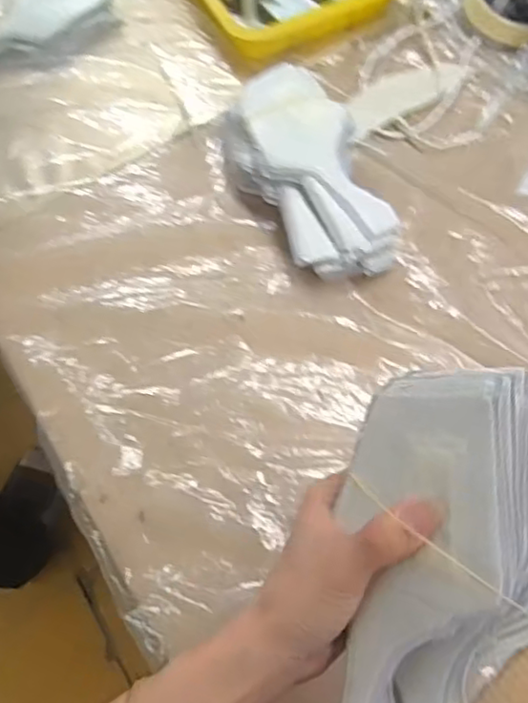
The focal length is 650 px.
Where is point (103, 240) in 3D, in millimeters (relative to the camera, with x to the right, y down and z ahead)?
(-138, -95, 548)

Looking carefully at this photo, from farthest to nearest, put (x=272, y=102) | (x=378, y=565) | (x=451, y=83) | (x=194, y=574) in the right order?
(x=451, y=83) → (x=272, y=102) → (x=194, y=574) → (x=378, y=565)

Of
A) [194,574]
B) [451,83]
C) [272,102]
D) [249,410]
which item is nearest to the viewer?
[194,574]

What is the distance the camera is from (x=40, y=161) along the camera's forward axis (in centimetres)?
58.0

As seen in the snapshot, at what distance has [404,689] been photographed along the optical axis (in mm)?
303

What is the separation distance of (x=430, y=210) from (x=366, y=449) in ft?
1.004

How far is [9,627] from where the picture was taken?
3.649ft

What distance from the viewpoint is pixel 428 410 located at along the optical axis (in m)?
0.286

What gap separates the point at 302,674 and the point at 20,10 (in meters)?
0.684

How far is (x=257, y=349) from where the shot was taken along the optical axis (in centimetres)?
50.2

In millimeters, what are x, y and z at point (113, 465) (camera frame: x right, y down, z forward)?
(-107, 81, 460)

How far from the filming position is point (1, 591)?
1.120 metres

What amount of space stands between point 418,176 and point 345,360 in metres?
0.193

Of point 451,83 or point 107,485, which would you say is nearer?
point 107,485

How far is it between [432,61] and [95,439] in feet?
1.553

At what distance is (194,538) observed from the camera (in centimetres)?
43.9

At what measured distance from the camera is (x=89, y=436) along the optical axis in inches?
18.54

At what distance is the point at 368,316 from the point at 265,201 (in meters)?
0.133

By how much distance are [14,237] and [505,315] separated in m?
0.409

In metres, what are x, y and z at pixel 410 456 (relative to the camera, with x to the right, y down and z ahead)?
(0.063, 0.045, 0.289)

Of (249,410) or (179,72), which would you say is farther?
(179,72)

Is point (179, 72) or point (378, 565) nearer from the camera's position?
point (378, 565)

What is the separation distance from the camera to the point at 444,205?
0.555 meters
